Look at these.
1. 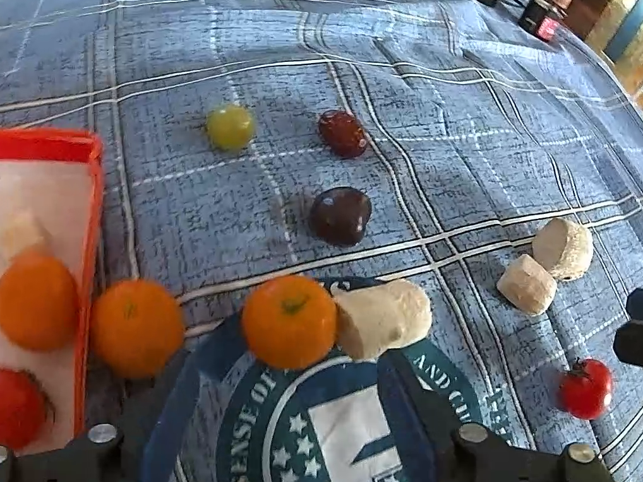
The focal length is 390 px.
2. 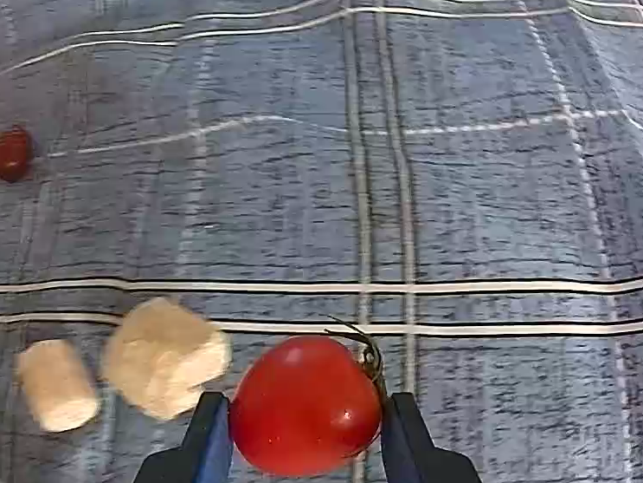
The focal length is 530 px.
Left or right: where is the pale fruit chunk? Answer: left
